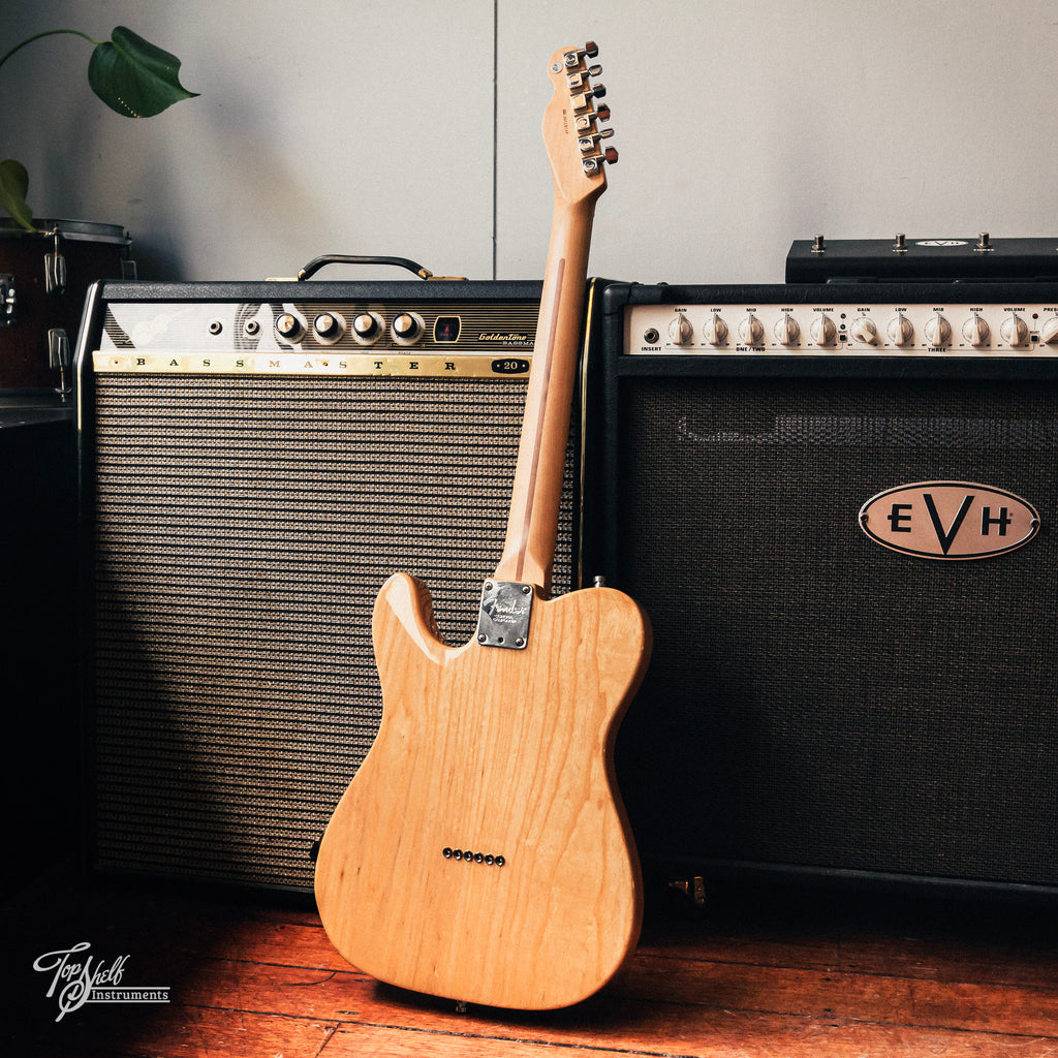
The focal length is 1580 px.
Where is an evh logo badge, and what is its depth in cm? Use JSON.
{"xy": [948, 520], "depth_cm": 160.9}
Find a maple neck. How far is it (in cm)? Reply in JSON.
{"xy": [559, 316], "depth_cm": 161.3}
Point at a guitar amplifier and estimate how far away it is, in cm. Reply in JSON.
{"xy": [275, 542], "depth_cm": 174.2}
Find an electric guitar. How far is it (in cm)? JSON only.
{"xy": [500, 711], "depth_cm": 154.3}
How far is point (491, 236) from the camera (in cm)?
211.9
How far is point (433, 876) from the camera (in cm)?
155.6
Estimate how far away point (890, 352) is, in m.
1.599
